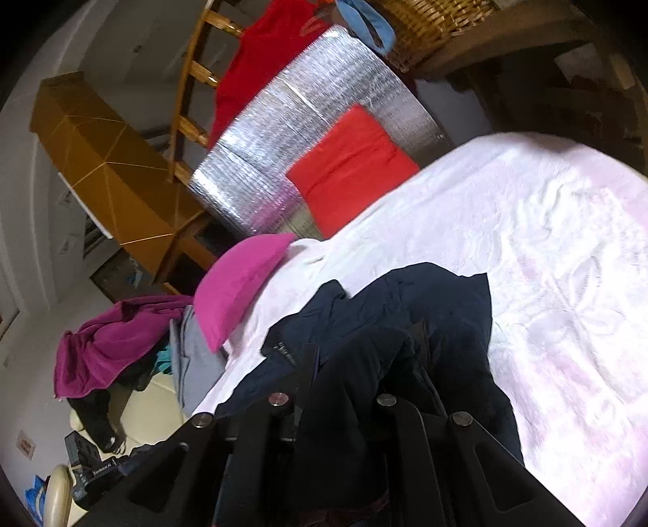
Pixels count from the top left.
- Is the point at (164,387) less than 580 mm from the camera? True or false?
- false
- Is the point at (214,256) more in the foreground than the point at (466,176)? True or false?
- false
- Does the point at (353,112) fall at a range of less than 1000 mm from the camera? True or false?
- true
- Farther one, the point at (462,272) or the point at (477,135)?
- the point at (477,135)
